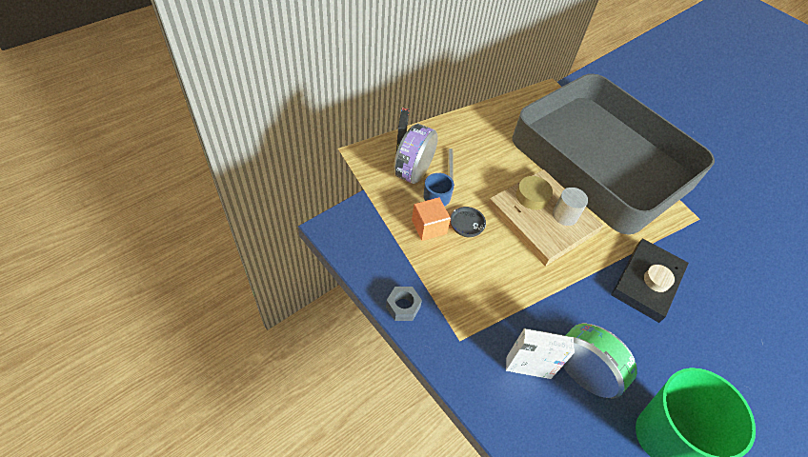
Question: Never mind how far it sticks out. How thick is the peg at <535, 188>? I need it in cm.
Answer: 5

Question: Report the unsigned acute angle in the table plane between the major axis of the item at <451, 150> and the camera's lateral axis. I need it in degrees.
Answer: 87

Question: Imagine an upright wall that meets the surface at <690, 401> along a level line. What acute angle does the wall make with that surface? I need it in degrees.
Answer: 9

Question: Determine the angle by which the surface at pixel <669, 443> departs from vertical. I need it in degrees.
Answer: 8

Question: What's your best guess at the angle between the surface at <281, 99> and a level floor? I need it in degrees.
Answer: 90

